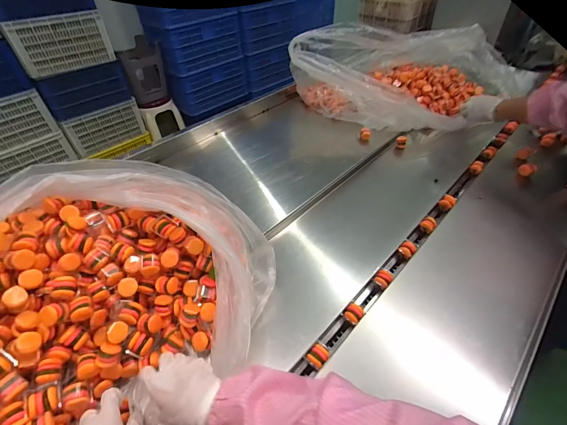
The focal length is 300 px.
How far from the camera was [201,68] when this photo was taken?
2.05 metres

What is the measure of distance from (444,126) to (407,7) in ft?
2.95

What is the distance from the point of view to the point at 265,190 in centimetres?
91.5

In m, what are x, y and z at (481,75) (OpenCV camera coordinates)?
(0.733, -0.507, 1.097)

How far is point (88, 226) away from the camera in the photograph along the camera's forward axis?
0.51 metres

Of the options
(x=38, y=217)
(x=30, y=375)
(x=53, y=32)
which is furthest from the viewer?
(x=53, y=32)

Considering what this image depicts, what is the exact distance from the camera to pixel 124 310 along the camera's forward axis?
18.68 inches

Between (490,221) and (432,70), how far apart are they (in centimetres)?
59.8

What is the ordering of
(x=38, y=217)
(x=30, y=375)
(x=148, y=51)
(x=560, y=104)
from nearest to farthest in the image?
(x=30, y=375), (x=38, y=217), (x=560, y=104), (x=148, y=51)

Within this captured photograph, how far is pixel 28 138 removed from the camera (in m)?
1.69

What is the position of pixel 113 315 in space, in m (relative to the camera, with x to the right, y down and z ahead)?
(-0.280, 0.169, 0.487)

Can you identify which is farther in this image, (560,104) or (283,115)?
(283,115)

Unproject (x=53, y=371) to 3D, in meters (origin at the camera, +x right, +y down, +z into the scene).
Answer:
(-0.332, 0.229, 0.427)

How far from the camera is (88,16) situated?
1568 mm

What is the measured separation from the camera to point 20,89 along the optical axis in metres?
1.57

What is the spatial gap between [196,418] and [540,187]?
1.01m

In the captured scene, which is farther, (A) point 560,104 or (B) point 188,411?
(A) point 560,104

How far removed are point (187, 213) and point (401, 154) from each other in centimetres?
72.0

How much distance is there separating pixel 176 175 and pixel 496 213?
0.81 metres

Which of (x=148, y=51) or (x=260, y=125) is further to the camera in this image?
(x=148, y=51)

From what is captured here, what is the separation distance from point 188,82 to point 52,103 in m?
0.80

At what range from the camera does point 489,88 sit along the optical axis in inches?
42.67

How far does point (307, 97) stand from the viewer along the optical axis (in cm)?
105.2
